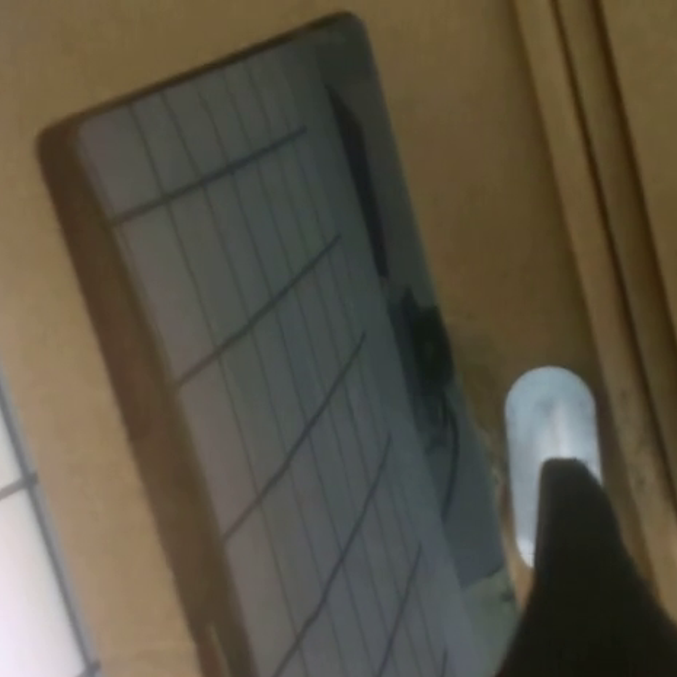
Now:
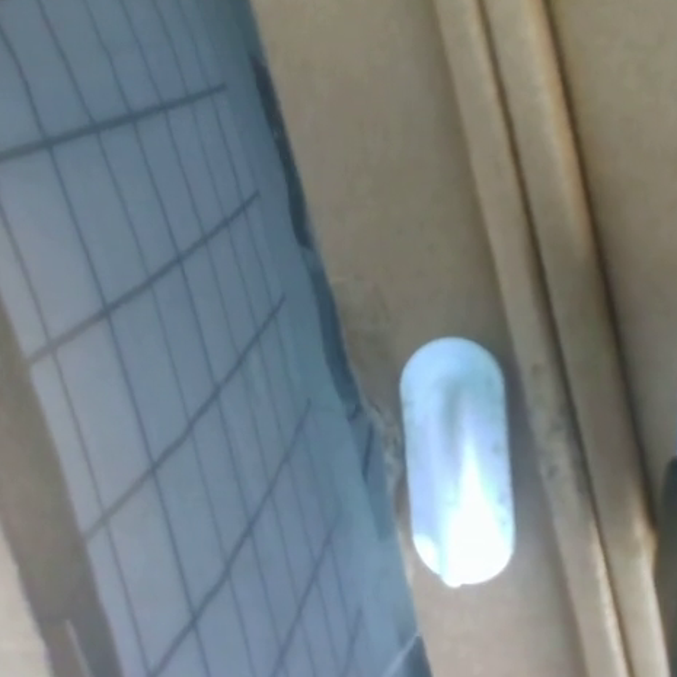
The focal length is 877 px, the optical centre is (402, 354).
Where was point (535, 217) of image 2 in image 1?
[624, 260]
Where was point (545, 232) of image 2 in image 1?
[634, 272]
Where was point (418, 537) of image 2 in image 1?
[521, 541]
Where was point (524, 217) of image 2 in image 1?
[615, 260]
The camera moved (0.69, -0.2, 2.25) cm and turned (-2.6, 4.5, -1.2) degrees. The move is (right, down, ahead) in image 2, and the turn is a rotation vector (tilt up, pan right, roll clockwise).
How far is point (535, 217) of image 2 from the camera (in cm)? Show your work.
In image 1: (624, 260)
Lens distortion: small
Corrected for the turn = (624, 260) rotated by (2.6, -4.5, 1.2) degrees = (555, 225)
Parallax in x = 555 - 535 = 20 px
Pixels from centre = 555 - 402 = 153 px
Depth = (focal length * move right - pixels from centre * move ahead) / parallax = (877 * 0.69 - 153 * 2.25) / 20 = (605.13 - 344.25) / 20 = 260.88 / 20 = 13.0 cm
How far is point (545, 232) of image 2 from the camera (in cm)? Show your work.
In image 1: (634, 272)
Lens distortion: small
Corrected for the turn = (634, 272) rotated by (2.6, -4.5, 1.2) degrees = (565, 238)
Parallax in x = 565 - 545 = 20 px
Pixels from centre = 565 - 402 = 163 px
Depth = (focal length * move right - pixels from centre * move ahead) / parallax = (877 * 0.69 - 163 * 2.25) / 20 = (605.13 - 366.75) / 20 = 238.38 / 20 = 11.9 cm
